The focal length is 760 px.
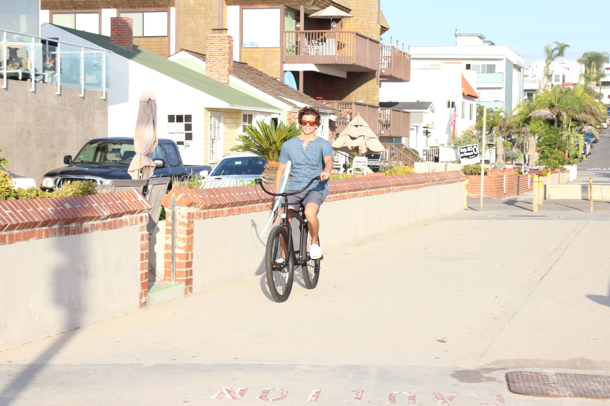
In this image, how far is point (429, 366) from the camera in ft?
18.5

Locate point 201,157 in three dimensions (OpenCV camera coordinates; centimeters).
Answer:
(-341, -150, 2502)

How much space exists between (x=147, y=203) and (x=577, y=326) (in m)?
4.26

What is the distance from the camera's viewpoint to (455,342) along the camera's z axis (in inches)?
252

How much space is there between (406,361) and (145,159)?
27.1 ft

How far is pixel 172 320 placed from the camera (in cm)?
715

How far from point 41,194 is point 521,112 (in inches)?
1532

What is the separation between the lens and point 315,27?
35000mm

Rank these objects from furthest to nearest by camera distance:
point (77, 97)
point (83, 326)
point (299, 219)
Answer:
point (77, 97) > point (299, 219) > point (83, 326)

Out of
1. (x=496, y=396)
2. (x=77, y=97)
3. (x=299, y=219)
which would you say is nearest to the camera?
(x=496, y=396)

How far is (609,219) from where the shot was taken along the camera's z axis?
18.7 metres

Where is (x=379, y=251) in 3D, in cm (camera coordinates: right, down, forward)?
(123, 81, 1257)

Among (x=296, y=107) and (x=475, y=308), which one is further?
(x=296, y=107)

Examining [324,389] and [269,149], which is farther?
[269,149]

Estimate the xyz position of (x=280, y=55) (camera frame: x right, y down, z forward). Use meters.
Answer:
(-0.99, -6.05, 31.11)

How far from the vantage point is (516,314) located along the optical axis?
7516mm

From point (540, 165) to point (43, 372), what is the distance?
129 feet

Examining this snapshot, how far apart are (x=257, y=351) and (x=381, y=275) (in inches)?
163

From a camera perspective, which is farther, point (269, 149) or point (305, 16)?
point (305, 16)

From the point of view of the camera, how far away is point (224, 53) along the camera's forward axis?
92.3 feet

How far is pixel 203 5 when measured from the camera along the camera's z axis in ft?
103

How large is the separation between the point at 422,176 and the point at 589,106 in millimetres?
25125

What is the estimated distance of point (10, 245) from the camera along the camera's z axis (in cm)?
589
